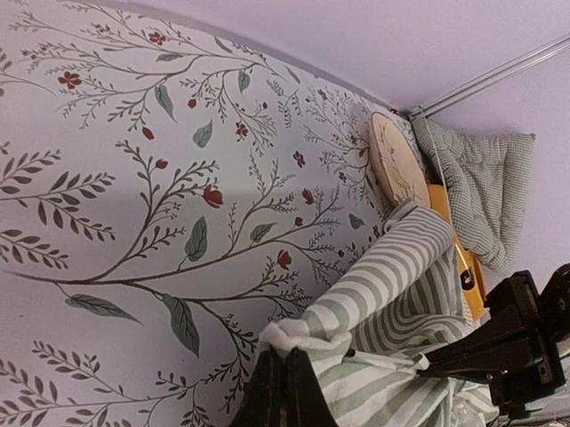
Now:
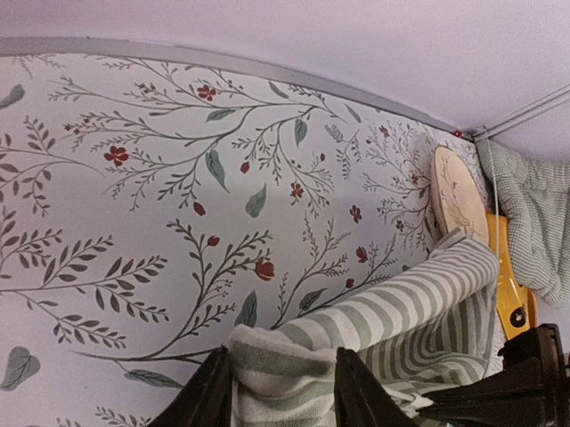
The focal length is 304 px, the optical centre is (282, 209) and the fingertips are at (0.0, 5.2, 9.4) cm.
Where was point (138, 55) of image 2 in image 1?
[95, 2]
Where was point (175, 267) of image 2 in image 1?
[122, 185]
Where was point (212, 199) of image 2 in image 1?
[160, 127]
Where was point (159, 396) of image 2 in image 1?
[105, 327]
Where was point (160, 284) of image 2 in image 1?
[107, 201]
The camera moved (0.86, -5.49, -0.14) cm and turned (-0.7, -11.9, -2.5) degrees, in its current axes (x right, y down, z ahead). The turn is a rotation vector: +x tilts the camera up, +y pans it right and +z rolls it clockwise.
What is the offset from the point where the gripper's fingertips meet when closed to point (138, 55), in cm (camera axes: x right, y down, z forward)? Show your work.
Same point in image 1: (95, 2)
Lens distortion: too large to triangulate
Estimated depth ≈ 20.5 cm
Right of the camera ≈ -11.6 cm
Down from the camera ≈ -12.4 cm
Offset = (right, down, depth) - fingertips = (-11.6, -12.4, 20.5) - (0.0, 5.2, 9.4) = (-11.6, -17.6, 11.1) cm
Between the fingers? no
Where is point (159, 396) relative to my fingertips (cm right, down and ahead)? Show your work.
Same point in image 1: (105, 327)
Lens distortion: too large to triangulate
Estimated depth ≈ 14.5 cm
Right of the camera ≈ -7.2 cm
Down from the camera ≈ 11.0 cm
Offset = (right, down, depth) - fingertips = (-7.2, 11.0, 14.5) - (0.0, 5.2, 9.4) = (-7.2, 5.8, 5.1) cm
Between the fingers? no
